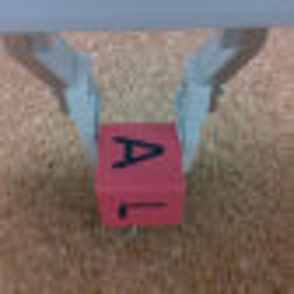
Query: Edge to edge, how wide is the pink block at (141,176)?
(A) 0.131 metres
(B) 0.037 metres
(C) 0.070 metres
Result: B
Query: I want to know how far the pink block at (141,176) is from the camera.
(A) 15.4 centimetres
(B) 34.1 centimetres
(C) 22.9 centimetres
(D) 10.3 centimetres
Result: A
